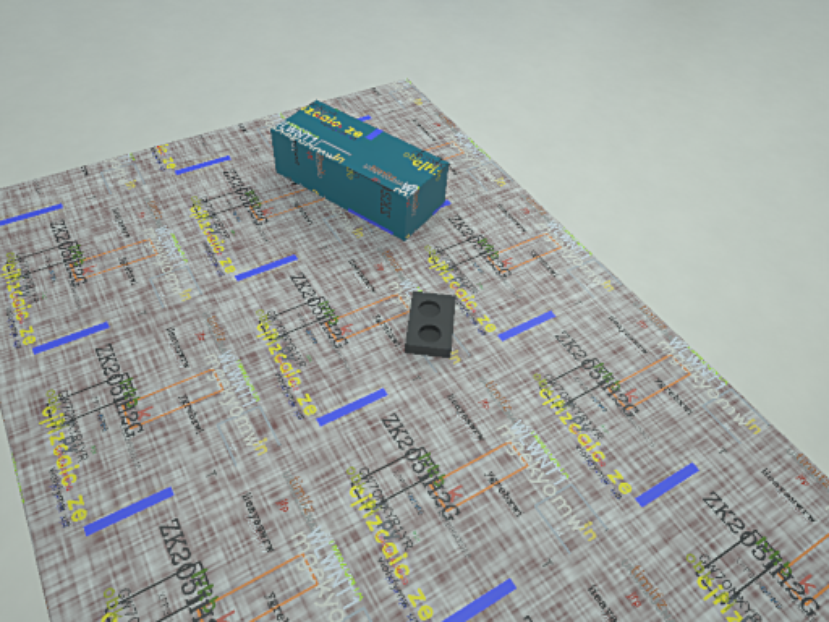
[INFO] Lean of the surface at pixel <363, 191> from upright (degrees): 0
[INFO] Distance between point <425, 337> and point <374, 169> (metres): 0.18
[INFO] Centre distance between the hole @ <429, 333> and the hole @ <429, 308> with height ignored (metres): 0.03
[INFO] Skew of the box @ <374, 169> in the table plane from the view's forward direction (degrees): 58
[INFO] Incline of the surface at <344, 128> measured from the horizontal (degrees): 0
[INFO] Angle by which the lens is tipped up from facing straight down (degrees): 41
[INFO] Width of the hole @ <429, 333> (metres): 0.02
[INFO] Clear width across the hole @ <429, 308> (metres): 0.02
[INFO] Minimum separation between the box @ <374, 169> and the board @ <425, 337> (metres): 0.08
